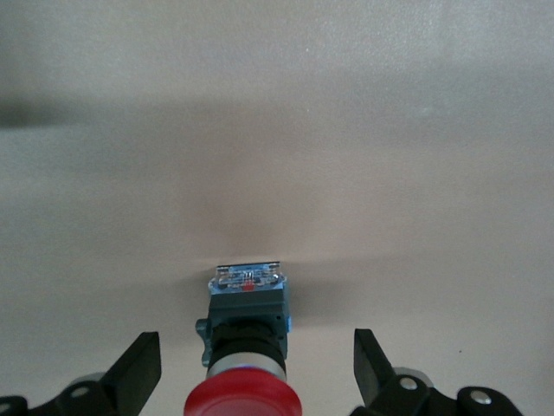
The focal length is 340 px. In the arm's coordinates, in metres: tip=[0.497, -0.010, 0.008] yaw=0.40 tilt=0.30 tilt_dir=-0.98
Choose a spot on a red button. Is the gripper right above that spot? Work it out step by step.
Red button: at (239, 392)
Going straight down, the gripper lands at: (258, 312)
Gap right in the image ≈ -0.005 m
Gap up in the image ≈ 0.032 m (as if seen from straight overhead; perspective puts the point's pixel below the landing spot)
Image right, in the arm's axes = (cos(yaw), sin(yaw)) = (cos(0.40), sin(0.40)) = (0.921, 0.389)
Image up, in the arm's axes = (-sin(yaw), cos(yaw)) = (-0.389, 0.921)
Move = gap right × image right + gap up × image up = -0.005 × (0.921, 0.389) + 0.032 × (-0.389, 0.921) = (-0.017, 0.028) m
Target = tip + move = (0.497, -0.010) + (-0.017, 0.028) = (0.480, 0.018) m
Length of the move = √((-0.017)² + 0.028²) = 0.033 m
Lined up (within 0.02 m)? 0.033 ≥ 0.02, so no
